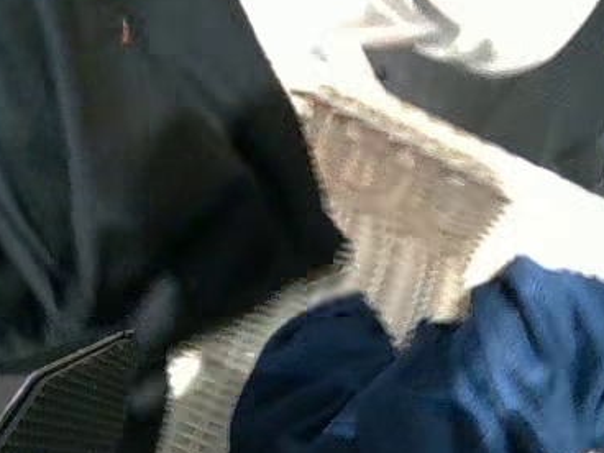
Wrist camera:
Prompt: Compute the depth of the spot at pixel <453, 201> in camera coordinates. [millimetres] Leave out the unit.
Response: 259

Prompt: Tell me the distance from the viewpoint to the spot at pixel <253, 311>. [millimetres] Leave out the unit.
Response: 282

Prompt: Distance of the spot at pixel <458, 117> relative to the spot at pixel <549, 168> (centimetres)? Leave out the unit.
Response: 5.2

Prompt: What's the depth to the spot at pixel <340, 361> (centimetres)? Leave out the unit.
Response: 26.0

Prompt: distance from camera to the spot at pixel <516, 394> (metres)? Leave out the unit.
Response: 0.237

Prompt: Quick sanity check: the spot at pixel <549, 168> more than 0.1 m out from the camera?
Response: Yes.

